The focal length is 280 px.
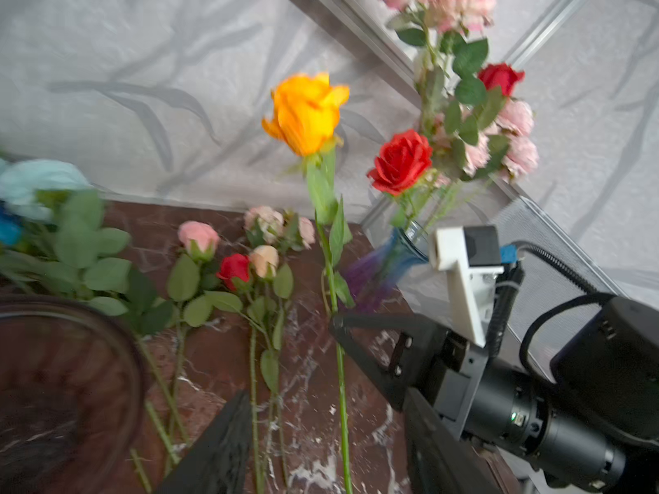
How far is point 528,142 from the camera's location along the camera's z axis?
0.46 m

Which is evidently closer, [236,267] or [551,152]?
[236,267]

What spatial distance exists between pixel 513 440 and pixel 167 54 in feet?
1.68

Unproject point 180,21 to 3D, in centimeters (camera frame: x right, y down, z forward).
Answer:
(-18.3, -25.8, 33.5)

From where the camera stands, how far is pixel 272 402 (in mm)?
391

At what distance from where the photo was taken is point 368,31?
1.393 ft

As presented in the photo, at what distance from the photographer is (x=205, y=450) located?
6.7 cm

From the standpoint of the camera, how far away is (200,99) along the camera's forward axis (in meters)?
0.41

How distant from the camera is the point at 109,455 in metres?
0.12

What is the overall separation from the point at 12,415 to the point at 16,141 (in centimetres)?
36.7

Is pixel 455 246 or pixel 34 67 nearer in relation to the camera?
pixel 455 246

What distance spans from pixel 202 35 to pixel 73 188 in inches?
9.24

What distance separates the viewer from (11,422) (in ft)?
0.47

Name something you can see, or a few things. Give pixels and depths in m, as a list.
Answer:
- orange rose (304, 116): 0.235 m

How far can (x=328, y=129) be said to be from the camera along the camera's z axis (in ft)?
0.80

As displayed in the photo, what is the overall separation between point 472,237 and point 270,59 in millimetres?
386

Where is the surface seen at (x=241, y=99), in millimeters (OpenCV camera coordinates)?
(-143, -222, 444)

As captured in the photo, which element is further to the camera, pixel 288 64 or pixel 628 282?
pixel 628 282
